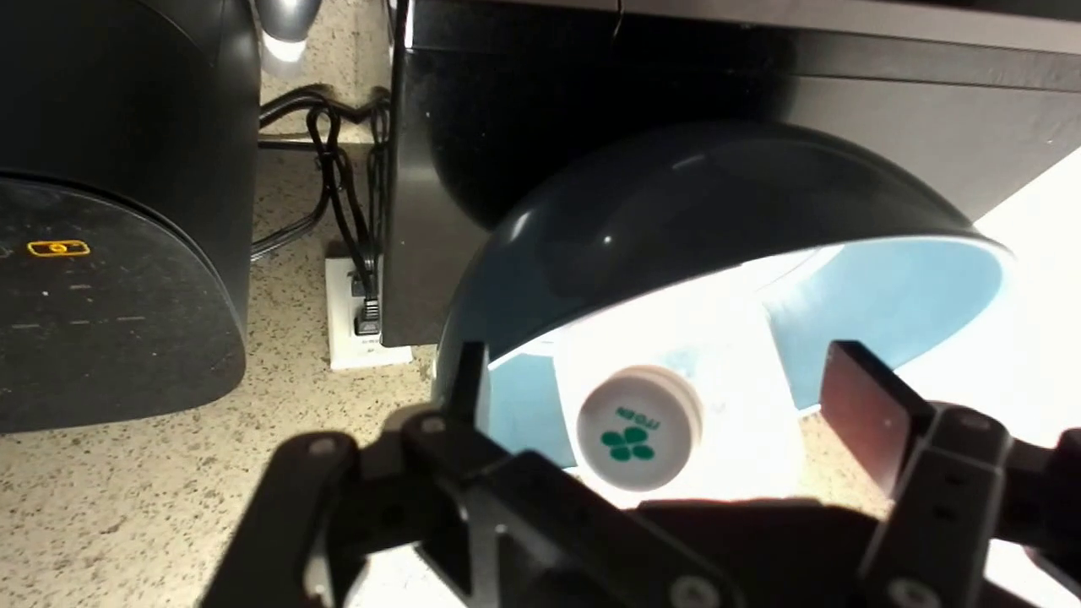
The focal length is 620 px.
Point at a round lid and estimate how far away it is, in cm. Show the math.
Location: (639, 415)
Endpoints: (595, 472), (686, 381)
Size in pixels = √((686 - 595)² + (472 - 381)²) = 129 px
True size ≈ 3.3 cm
Distance = focal length × true size / size in pixels = 620 × 3.3 / 129 = 15.9 cm
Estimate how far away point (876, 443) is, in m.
0.136
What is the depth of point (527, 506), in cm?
8.7
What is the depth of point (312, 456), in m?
0.104
